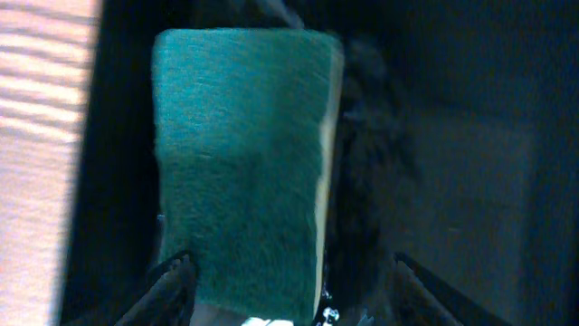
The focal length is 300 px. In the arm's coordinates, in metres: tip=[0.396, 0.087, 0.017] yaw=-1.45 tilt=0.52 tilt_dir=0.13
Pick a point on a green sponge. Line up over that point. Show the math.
Green sponge: at (240, 163)
Spot straight below the gripper: (288, 267)
Gap right in the image ≈ -0.015 m
Gap up in the image ≈ 0.033 m
Image right, in the arm's axes = (cos(yaw), sin(yaw)) = (cos(-1.45), sin(-1.45)) = (0.121, -0.993)
Image up, in the arm's axes = (-sin(yaw), cos(yaw)) = (0.993, 0.121)
Move = gap right × image right + gap up × image up = -0.015 × (0.121, -0.993) + 0.033 × (0.993, 0.121) = (0.031, 0.019) m
New position = tip + move = (0.396, 0.087) + (0.031, 0.019) = (0.427, 0.106) m
Length of the move = √(0.031² + 0.019²) = 0.036 m
Lined up to begin with (within 0.02 m)? 0.036 ≥ 0.02, so no
